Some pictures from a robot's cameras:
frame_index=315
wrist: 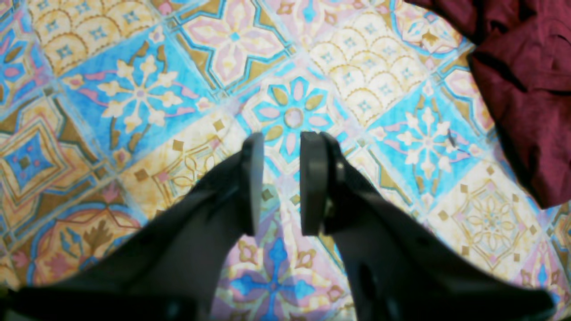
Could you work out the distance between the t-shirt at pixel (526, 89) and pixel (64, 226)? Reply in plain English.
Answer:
As the crow flies, the t-shirt at pixel (526, 89) to pixel (64, 226) is 40.6 centimeters.
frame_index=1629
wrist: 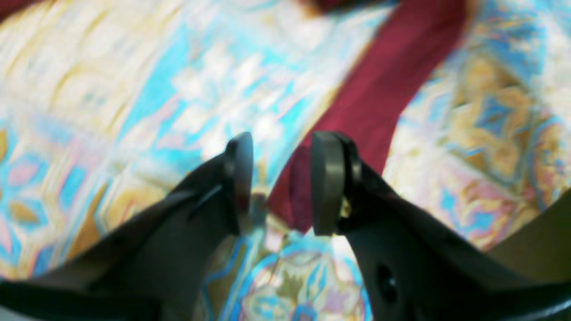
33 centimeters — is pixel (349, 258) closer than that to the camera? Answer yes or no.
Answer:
yes
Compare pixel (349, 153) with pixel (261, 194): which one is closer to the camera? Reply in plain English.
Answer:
Between pixel (349, 153) and pixel (261, 194), the one that comes first in depth is pixel (349, 153).
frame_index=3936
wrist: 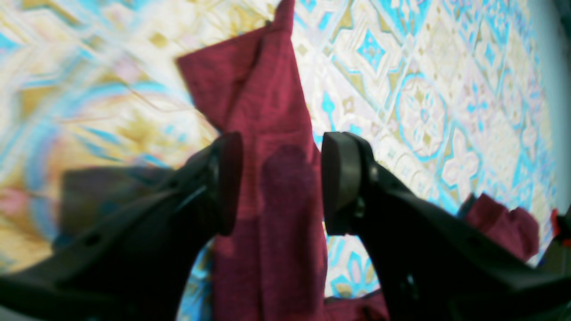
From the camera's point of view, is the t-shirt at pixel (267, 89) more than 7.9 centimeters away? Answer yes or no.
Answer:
yes
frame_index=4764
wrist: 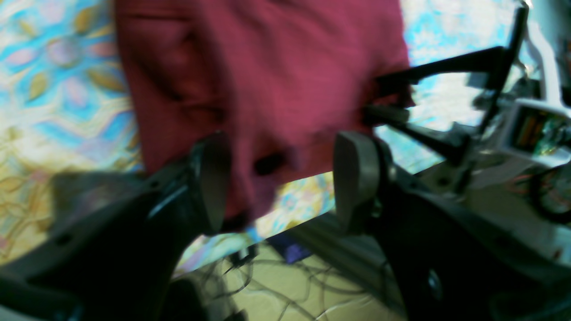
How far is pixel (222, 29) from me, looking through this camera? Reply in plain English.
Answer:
Measured from the camera, pixel (222, 29) is 16.2 centimeters away.
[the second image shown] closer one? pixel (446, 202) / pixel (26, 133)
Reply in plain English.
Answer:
Of pixel (446, 202) and pixel (26, 133), the camera is closer to pixel (26, 133).
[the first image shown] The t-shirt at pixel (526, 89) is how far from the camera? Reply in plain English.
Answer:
The t-shirt at pixel (526, 89) lies at roughly 23.1 centimeters from the camera.
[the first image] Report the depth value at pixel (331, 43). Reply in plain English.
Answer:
The estimated depth of pixel (331, 43) from the camera is 22.5 centimeters.
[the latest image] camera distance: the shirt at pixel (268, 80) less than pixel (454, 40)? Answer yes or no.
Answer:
yes
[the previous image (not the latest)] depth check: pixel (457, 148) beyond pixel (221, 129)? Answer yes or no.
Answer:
yes
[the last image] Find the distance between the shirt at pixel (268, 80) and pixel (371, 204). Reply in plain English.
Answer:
The actual distance between the shirt at pixel (268, 80) and pixel (371, 204) is close to 13.9 centimeters.
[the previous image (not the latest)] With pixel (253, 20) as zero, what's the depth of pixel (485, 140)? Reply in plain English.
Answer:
Pixel (485, 140) is more remote from the camera than pixel (253, 20) by 15.8 centimeters.
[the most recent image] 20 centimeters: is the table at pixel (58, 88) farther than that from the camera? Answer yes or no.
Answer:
no
